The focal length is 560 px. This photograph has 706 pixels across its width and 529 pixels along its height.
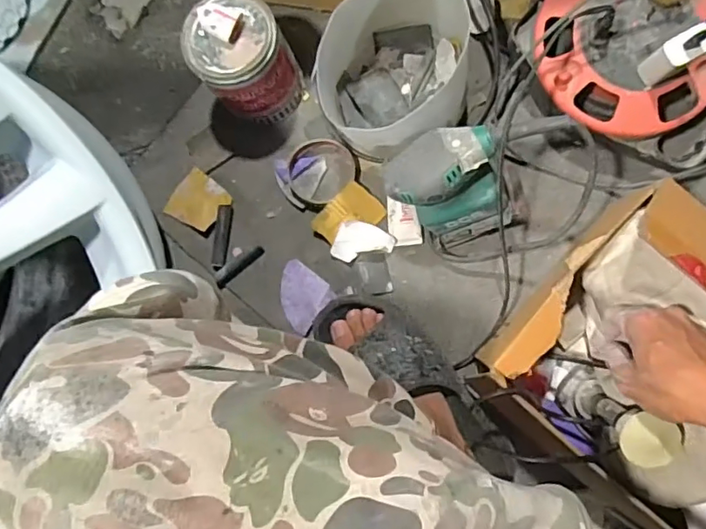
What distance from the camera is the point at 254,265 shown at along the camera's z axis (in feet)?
2.303

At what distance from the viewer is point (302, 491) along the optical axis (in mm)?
252

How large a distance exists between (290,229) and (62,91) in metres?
0.355

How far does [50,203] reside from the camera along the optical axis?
362 millimetres

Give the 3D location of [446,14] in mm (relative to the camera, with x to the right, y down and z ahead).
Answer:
(98, -264, 581)

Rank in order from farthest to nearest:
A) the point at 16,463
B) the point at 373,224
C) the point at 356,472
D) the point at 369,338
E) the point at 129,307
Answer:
the point at 373,224, the point at 369,338, the point at 129,307, the point at 356,472, the point at 16,463

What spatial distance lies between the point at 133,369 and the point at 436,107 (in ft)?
1.321

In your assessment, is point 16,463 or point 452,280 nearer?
point 16,463

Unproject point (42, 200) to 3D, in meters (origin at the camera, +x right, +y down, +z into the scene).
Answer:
(-0.200, -0.041, 0.361)

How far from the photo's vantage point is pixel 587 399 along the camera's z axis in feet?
1.821

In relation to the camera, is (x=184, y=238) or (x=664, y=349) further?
(x=184, y=238)

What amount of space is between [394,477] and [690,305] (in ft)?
1.071

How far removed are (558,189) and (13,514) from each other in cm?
59.9

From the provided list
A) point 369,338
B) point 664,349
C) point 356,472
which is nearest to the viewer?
point 356,472

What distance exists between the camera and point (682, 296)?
466mm

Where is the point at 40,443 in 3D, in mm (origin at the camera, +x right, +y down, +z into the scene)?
(-124, 71, 223)

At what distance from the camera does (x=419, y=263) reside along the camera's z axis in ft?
2.212

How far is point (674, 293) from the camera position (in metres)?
0.472

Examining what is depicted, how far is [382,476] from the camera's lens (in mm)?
277

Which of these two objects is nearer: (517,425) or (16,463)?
(16,463)

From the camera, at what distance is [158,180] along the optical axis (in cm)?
73.8

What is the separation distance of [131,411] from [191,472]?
0.035 m

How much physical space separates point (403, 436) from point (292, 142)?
1.587 feet
